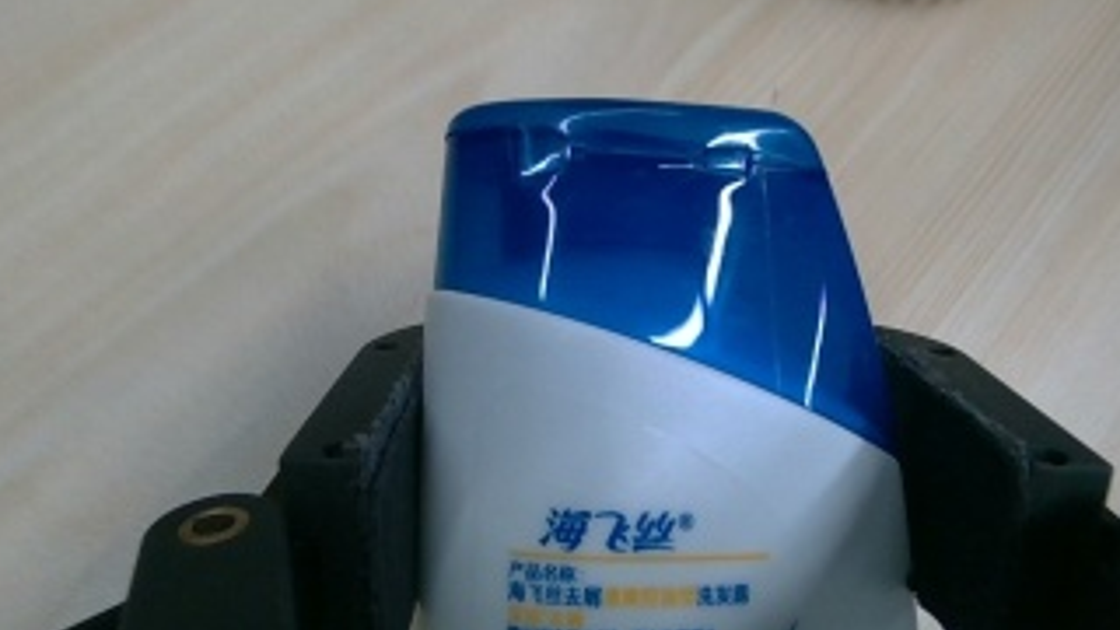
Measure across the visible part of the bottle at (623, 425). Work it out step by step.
True size ~ 5.0 cm
Endpoints: (425, 425), (887, 425)
Apparent size = 887 - 425 = 462 px
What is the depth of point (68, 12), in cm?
16.2
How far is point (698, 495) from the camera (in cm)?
7.5
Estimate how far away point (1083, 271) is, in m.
0.172
